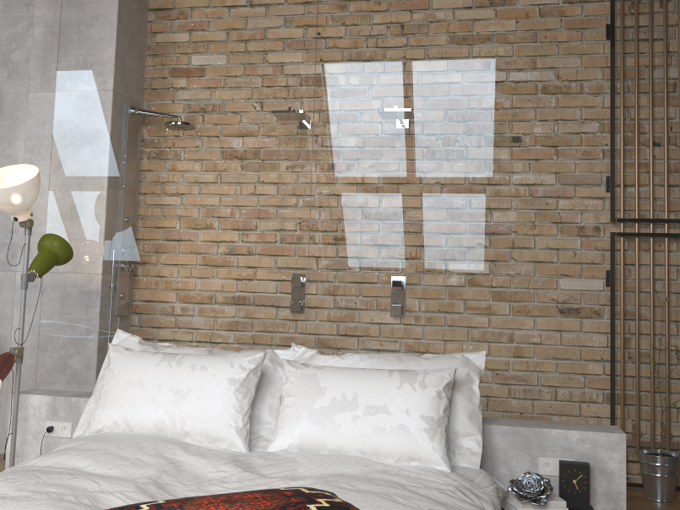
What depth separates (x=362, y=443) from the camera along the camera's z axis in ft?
9.43

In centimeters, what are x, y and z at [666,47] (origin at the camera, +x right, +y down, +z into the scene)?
(188, -120, 431)

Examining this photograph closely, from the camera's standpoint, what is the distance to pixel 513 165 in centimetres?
347

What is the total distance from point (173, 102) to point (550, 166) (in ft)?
6.19

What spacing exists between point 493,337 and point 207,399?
1.32 meters

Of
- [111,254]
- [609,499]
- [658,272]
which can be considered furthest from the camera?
[658,272]

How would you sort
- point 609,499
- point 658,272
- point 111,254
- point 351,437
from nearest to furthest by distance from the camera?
point 351,437 → point 609,499 → point 111,254 → point 658,272

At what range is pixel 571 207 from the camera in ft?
11.2

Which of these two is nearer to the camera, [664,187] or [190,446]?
[190,446]

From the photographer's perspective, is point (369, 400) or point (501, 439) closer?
point (369, 400)

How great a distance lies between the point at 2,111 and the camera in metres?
4.68

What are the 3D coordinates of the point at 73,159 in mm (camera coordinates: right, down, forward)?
(-1391, -501, 3875)

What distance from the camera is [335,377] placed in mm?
3036

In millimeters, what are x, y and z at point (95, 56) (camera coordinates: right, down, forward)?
(-1291, -1044, 3890)

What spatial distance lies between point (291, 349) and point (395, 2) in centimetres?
175

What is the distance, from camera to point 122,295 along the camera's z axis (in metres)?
3.78

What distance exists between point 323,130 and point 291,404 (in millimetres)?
1372

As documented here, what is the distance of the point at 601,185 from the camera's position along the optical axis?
11.2 feet

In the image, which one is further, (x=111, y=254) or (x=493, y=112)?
(x=111, y=254)

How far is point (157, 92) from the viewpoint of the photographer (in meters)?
3.81

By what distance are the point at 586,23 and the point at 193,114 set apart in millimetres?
1949

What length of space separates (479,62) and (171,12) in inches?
63.1

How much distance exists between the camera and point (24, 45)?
468cm
